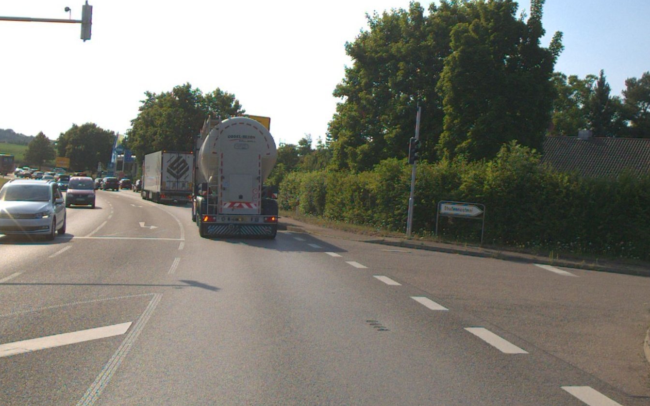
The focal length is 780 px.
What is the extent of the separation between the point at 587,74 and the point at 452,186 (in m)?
56.4

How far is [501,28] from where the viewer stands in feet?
103

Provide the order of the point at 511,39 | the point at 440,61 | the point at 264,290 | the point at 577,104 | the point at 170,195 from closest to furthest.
the point at 264,290 → the point at 511,39 → the point at 440,61 → the point at 170,195 → the point at 577,104

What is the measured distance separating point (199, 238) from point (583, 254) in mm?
11748

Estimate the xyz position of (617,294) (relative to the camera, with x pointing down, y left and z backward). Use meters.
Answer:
(1.67, -5.64, -15.30)

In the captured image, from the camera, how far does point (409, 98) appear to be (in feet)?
121

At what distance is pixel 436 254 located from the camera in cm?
2271

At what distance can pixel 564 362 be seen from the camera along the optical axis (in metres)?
7.32

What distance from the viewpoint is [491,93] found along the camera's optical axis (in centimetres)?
3092

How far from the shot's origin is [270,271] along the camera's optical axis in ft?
50.2

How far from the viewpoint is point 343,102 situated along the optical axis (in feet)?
135

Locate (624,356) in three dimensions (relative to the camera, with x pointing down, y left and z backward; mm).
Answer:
(1419, -2907, -7730)

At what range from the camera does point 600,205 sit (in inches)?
1005

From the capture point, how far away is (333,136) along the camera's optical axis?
42443 millimetres

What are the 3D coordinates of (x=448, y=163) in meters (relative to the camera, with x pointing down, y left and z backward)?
(-1.54, -5.05, -32.14)

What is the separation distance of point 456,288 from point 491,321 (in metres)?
3.80

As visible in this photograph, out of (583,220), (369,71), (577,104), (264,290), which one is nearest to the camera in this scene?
(264,290)

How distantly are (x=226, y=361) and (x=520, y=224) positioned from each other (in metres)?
20.5

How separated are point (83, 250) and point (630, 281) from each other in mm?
13136

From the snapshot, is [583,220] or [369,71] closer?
[583,220]

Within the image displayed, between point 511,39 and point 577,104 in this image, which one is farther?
point 577,104

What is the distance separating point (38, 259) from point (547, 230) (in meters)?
16.3

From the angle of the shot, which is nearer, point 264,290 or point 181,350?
point 181,350
